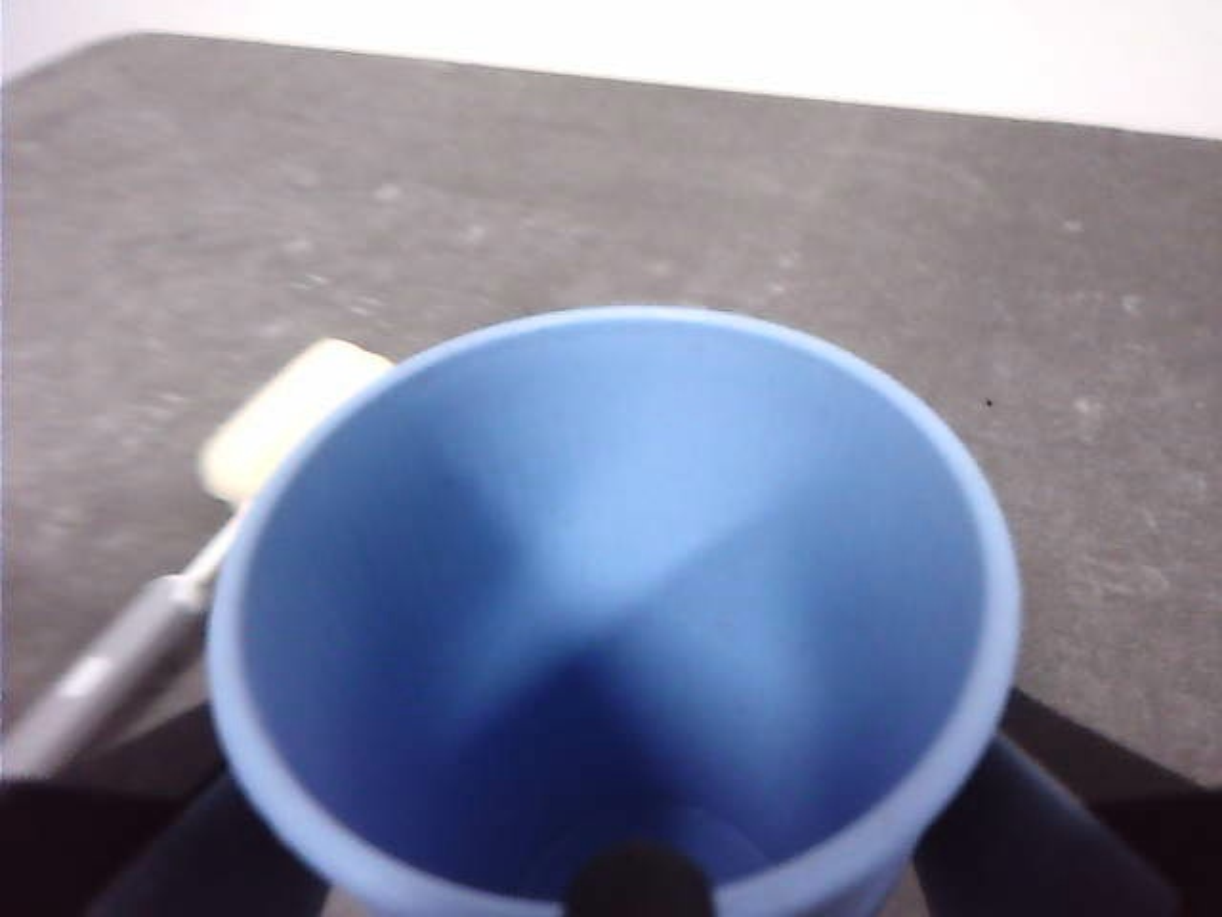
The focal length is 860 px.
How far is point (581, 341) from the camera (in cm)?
10.8
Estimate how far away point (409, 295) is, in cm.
46.2
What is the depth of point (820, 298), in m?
0.43
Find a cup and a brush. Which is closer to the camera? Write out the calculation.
Cup: pixel (613, 575), depth ~ 12.8 cm
Brush: pixel (170, 591), depth ~ 30.9 cm
Compare the depths: 12.8 < 30.9
Closer to the camera: cup
